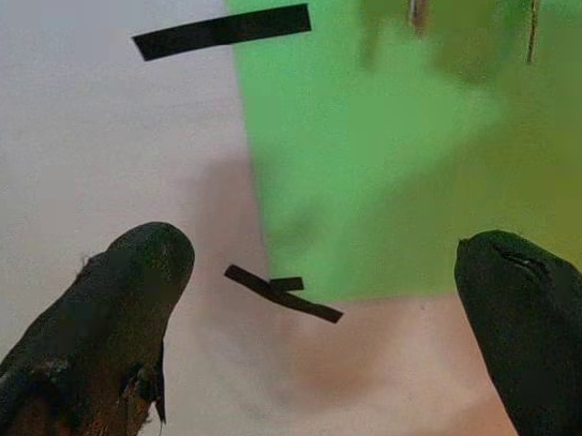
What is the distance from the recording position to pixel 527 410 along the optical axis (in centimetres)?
7.2

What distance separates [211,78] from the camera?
11.26 inches

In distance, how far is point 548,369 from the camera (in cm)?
6.8

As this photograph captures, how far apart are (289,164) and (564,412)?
0.269 meters

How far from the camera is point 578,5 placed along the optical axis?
26.8cm

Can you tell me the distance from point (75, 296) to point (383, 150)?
0.275 metres

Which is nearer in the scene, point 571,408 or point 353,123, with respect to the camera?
point 571,408

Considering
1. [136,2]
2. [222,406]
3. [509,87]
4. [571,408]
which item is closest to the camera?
[571,408]

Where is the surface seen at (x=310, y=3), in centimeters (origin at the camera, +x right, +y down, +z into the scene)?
(1.2, -12.9, 26.3)

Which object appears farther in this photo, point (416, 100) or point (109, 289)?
point (416, 100)

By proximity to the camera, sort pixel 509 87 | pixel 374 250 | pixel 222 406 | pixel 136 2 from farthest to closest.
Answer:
pixel 222 406
pixel 374 250
pixel 509 87
pixel 136 2

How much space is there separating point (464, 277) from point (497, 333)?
1.8 cm

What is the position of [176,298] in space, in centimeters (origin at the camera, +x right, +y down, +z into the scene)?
(-2.5, 1.8, 9.6)

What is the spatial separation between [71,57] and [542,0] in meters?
0.293

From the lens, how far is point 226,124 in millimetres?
304

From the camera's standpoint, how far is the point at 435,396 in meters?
0.479

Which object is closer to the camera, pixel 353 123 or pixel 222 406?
pixel 353 123

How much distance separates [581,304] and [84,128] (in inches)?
12.17

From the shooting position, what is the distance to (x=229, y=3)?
0.859 feet

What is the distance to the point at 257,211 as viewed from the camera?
342 mm

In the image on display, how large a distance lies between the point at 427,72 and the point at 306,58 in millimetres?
80

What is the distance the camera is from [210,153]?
316 millimetres

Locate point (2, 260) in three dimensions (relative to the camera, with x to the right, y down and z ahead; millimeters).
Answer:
(-241, 36, 362)
